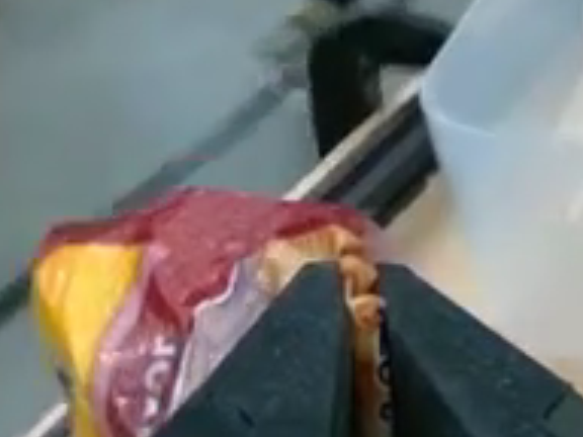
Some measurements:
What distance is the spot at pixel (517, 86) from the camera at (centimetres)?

30.8 cm

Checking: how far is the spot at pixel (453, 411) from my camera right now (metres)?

0.073 m

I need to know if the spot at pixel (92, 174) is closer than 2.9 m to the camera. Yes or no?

yes

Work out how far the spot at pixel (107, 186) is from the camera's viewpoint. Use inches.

73.8 in

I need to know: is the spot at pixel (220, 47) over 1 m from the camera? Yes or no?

yes

